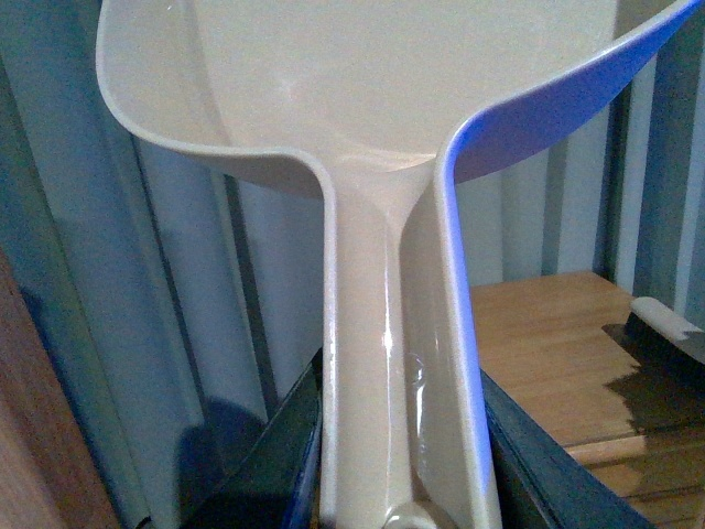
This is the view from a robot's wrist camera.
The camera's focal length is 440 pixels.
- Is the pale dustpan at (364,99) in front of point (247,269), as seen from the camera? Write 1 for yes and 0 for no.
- 1
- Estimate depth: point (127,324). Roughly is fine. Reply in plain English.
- It's about 29 inches away.
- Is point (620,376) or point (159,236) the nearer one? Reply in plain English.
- Point (620,376) is closer.
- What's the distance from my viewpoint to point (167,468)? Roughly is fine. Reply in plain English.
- Maybe 33 inches.
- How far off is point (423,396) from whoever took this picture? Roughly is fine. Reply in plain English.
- It's about 3 inches away.
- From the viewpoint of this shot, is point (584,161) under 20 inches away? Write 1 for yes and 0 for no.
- 0
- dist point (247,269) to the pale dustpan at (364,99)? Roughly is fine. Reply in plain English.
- roughly 24 inches
